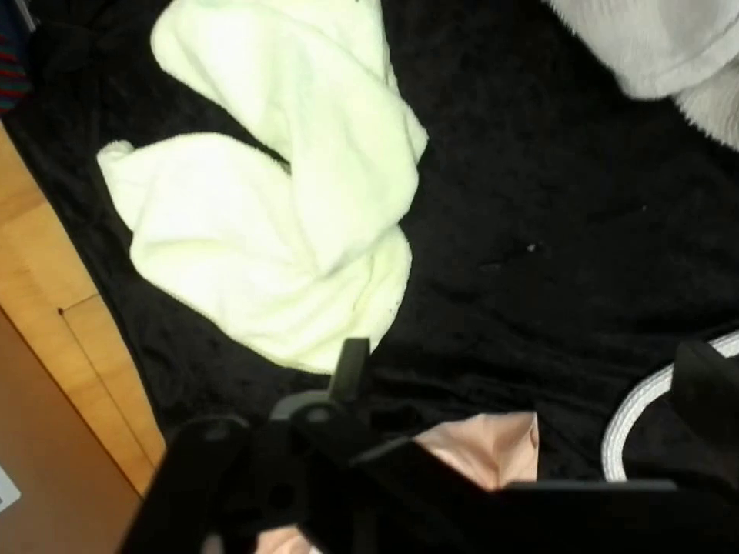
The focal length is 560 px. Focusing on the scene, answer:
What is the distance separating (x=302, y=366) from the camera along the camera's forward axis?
402 millimetres

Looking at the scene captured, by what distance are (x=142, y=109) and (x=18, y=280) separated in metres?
0.170

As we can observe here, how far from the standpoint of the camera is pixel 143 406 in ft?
1.507

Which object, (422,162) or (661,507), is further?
(422,162)

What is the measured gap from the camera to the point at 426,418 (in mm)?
407

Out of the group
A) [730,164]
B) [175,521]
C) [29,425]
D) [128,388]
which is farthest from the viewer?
[128,388]

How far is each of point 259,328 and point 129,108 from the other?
17.6 cm

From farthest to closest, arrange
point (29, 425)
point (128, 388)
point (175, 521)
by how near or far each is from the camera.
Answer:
point (128, 388) → point (29, 425) → point (175, 521)

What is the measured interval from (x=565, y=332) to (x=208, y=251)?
0.253 metres

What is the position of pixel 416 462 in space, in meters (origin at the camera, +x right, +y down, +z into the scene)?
(0.008, 0.030, 0.091)

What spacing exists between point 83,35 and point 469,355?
1254 mm

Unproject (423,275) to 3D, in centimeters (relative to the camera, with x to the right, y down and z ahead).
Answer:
(3.8, -0.1, 38.7)

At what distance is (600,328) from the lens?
1.204 ft

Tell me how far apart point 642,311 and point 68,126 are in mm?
417

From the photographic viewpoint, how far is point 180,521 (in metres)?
0.087

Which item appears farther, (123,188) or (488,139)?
(123,188)

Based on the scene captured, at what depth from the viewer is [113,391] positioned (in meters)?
0.462

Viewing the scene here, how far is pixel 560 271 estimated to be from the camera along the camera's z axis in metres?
0.366

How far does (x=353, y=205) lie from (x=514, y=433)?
0.183 m

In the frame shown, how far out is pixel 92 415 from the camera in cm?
47.1

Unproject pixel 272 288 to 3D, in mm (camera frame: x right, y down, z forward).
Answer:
(-67, 8, 405)

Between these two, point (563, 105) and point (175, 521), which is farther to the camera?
point (563, 105)

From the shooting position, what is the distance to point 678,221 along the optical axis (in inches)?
13.47
